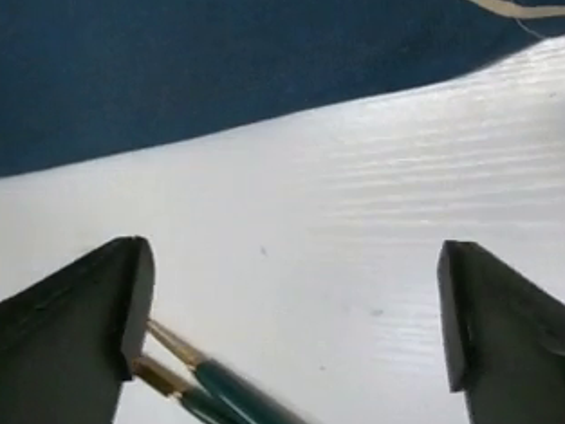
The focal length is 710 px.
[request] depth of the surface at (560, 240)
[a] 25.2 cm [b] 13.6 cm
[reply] [a] 25.2 cm
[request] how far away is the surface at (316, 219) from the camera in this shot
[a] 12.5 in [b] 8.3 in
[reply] [a] 12.5 in
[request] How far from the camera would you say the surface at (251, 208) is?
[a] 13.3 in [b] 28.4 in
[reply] [a] 13.3 in
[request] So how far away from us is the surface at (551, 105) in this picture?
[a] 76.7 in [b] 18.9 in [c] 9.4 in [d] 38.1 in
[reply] [c] 9.4 in
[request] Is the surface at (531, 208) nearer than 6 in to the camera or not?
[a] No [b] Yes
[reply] [a] No
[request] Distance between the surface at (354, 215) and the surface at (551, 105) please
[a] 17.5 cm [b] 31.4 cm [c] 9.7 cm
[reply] [c] 9.7 cm
